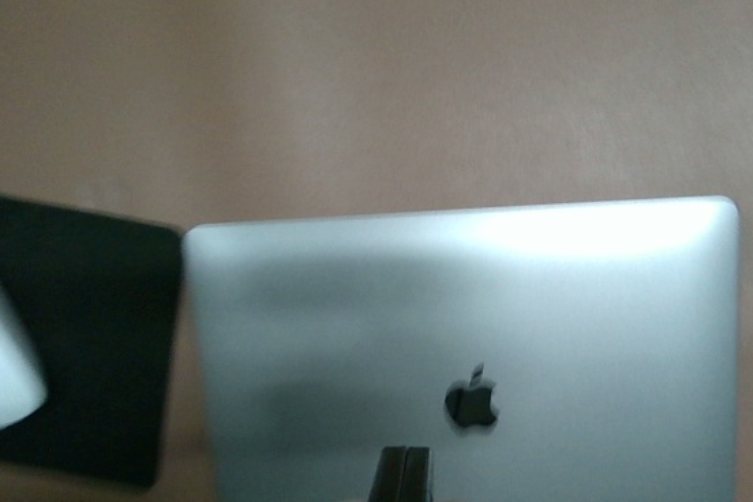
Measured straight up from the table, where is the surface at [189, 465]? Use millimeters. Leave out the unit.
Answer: 0
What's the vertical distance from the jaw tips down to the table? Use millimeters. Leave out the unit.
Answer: 142
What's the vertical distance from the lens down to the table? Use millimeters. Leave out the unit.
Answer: 298
